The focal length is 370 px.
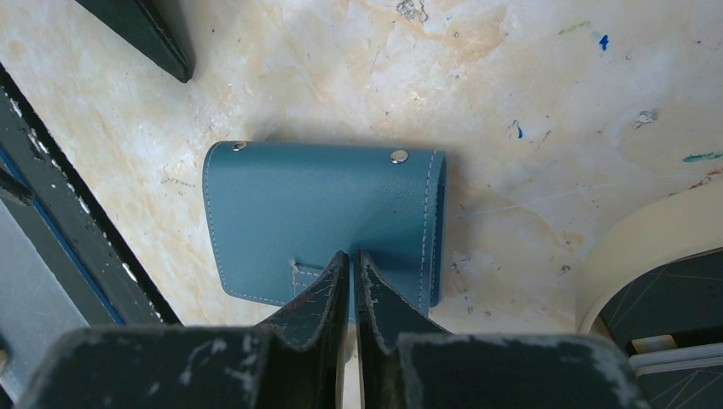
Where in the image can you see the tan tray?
[634, 231]

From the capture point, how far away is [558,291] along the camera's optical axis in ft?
0.456

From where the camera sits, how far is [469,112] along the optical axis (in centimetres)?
13.3

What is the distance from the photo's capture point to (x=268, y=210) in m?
0.155

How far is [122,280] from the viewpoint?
0.985 feet

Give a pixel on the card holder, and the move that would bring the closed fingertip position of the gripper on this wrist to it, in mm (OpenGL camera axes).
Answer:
(324, 209), offset (-11, 20, 3)

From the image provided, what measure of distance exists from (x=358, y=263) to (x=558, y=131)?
0.080 metres

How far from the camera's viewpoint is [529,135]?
4.96 inches

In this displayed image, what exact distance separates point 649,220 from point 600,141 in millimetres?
28

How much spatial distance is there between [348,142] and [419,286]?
0.221ft

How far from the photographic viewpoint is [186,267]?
25.2 cm

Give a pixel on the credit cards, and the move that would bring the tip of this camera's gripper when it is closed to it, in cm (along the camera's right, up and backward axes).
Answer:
(655, 344), offset (9.7, -2.3, 3.4)

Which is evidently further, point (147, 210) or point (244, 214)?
point (147, 210)

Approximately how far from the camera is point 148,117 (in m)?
0.218

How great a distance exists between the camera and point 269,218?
15.7 centimetres

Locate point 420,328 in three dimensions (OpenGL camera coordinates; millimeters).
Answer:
(12, -25, -76)

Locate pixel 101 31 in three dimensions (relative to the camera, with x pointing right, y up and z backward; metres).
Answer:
(-0.152, 0.102, -0.212)

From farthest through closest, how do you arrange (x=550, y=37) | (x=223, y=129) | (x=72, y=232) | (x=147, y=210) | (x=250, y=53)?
(x=72, y=232), (x=147, y=210), (x=223, y=129), (x=250, y=53), (x=550, y=37)

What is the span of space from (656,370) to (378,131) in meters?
0.123

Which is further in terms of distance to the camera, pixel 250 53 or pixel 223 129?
pixel 223 129
